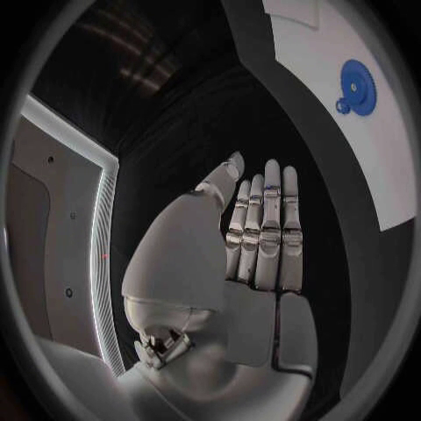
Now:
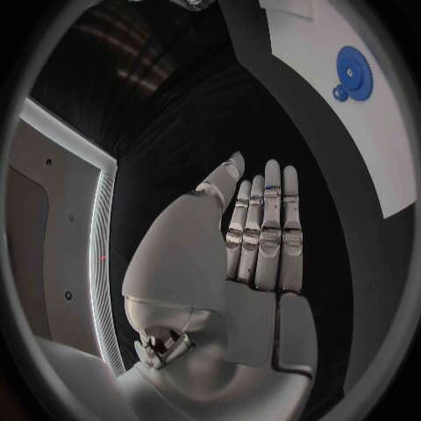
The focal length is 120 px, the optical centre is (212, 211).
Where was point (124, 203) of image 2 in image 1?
[126, 202]
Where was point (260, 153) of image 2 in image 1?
[261, 153]
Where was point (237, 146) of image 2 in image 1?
[237, 146]
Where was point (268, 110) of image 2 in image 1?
[270, 112]
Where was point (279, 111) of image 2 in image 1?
[280, 113]
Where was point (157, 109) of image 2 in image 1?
[159, 109]
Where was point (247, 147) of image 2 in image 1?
[247, 148]
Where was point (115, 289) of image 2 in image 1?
[116, 289]
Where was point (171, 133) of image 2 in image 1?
[173, 133]
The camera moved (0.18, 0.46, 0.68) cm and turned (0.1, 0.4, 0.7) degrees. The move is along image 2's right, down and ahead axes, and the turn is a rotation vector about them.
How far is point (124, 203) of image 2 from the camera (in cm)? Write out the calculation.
Match in image 1: (126, 202)
Lens distortion: too large to triangulate
Depth ≈ 104.2 cm
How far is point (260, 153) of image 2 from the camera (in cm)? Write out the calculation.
Match in image 1: (261, 153)
Lens distortion: too large to triangulate
Depth ≈ 59.7 cm
